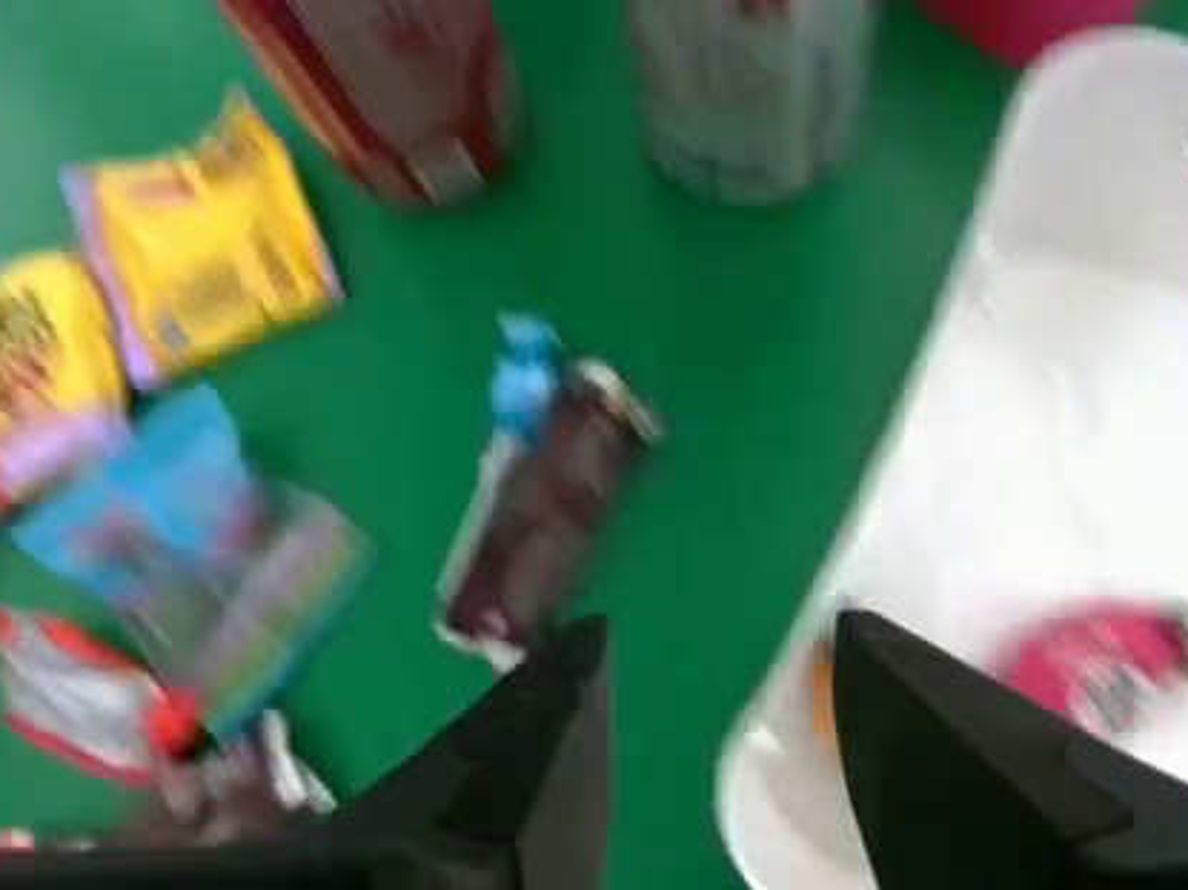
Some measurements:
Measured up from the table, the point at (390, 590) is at 0 millimetres.
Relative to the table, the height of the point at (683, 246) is 0 millimetres.
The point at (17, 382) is 17 millimetres above the table.
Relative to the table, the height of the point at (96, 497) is 20 millimetres.
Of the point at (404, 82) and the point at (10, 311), the point at (404, 82) is higher.
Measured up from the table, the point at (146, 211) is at 15 millimetres.
